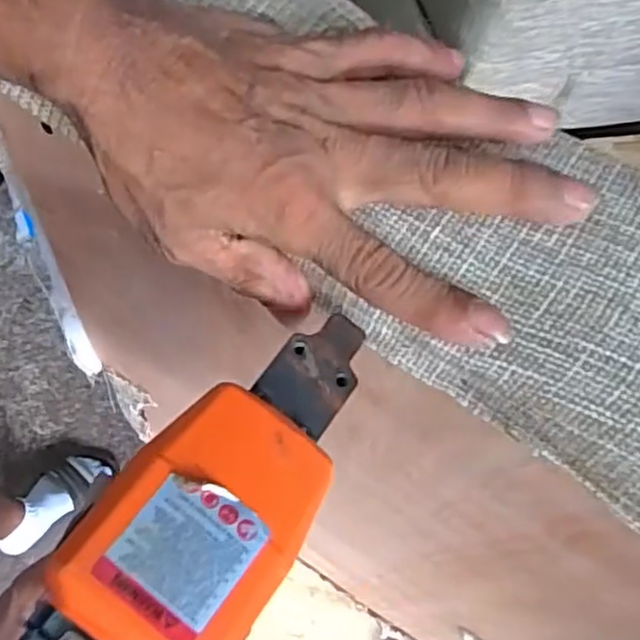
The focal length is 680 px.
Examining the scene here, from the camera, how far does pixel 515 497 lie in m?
0.33

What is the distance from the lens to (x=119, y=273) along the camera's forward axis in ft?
1.39

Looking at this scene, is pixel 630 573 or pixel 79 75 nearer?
pixel 79 75

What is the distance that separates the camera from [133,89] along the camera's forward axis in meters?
0.24

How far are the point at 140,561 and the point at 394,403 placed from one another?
17.2 centimetres

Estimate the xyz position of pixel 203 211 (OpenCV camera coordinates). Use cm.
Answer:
(-4.3, -3.8, 25.1)

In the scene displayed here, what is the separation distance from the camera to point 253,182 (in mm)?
246

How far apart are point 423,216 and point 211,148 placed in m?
0.09

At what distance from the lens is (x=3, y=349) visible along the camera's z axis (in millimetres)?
1323

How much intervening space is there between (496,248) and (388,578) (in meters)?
0.38

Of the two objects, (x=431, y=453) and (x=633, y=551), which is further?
(x=431, y=453)

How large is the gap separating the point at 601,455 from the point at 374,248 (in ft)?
0.35

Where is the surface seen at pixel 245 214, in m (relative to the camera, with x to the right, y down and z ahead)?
(-0.028, -0.036, 0.251)

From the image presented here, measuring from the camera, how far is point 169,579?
0.18 m

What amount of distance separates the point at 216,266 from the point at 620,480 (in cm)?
16.3

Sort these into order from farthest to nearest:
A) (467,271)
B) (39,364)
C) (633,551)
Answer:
(39,364)
(633,551)
(467,271)

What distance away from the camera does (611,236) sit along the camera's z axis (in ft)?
0.92

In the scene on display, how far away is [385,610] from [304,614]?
0.319ft

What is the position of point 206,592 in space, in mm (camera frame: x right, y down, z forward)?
(-32, 78, 185)

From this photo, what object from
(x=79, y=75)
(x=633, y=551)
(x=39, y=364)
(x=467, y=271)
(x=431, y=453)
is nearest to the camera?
(x=79, y=75)

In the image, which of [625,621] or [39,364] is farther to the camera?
[39,364]

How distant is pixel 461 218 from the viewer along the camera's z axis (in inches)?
10.95

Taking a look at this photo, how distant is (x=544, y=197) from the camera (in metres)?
0.27
